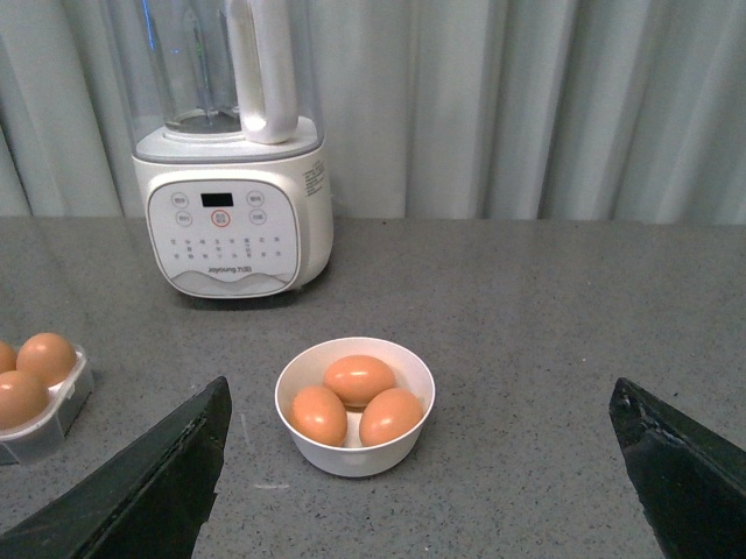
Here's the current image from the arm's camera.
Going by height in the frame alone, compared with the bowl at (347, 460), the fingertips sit higher.
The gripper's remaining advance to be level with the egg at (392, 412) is 166 mm.
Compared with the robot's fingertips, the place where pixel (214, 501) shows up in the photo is lower.
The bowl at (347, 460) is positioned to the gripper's left.
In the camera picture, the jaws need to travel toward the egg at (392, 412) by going down.
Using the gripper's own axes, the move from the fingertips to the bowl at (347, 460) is 26 mm left, 191 mm down and 137 mm forward.
